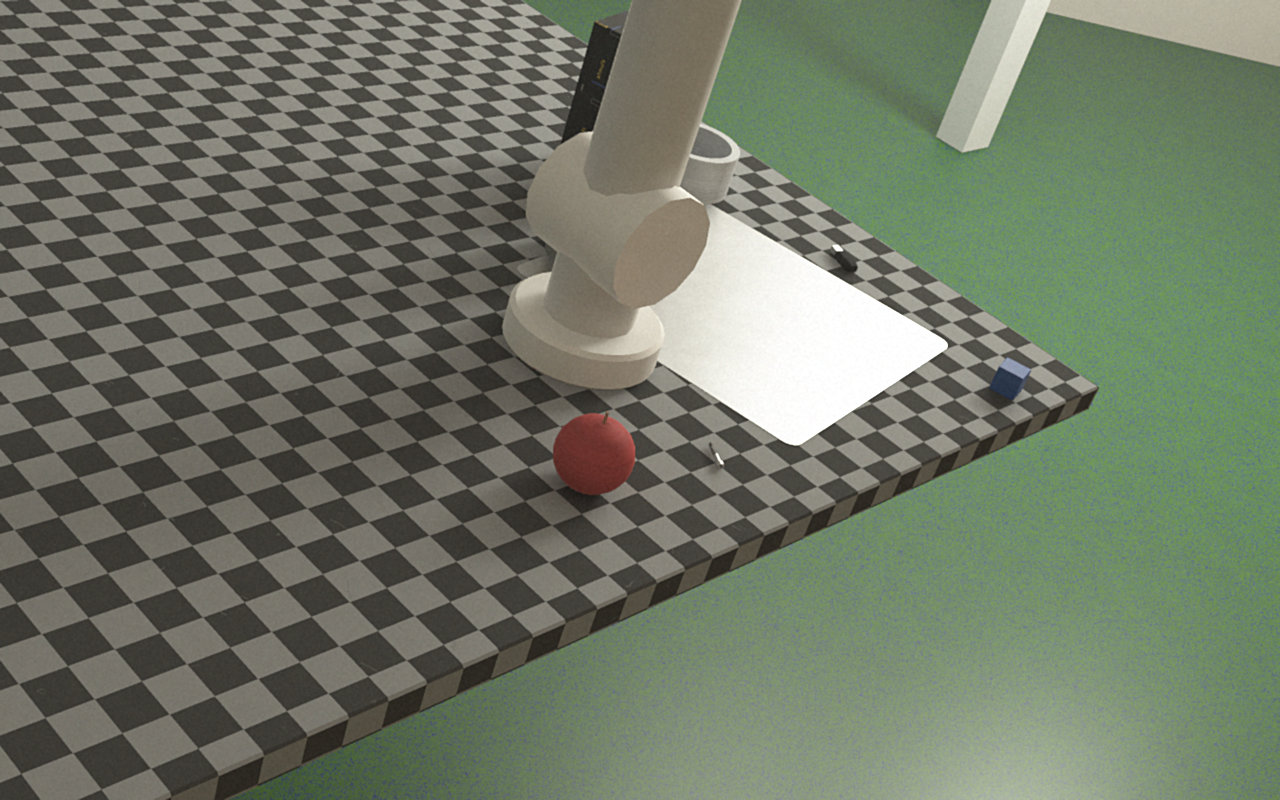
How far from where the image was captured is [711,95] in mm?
3720

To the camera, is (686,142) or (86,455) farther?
(686,142)

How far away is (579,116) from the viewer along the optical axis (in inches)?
64.91

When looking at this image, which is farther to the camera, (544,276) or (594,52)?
(594,52)

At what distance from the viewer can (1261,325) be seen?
11.516 feet

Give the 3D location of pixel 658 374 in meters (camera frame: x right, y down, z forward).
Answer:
(0.016, -0.022, 1.412)

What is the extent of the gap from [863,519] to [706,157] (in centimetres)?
89.0

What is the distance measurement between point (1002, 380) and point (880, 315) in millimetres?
140

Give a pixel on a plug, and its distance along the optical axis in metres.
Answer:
(844,259), 1.675 metres

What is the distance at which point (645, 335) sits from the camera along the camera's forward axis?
138.8 centimetres

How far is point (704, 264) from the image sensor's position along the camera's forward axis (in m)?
1.601

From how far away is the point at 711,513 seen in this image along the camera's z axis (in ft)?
4.155

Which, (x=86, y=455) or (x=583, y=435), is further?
(x=583, y=435)

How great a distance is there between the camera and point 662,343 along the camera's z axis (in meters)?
1.393

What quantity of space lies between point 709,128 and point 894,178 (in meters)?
1.934

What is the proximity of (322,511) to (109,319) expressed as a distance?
25.6cm

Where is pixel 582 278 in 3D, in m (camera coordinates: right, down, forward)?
(-0.046, -0.097, 1.337)

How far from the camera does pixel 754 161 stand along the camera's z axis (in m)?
1.839
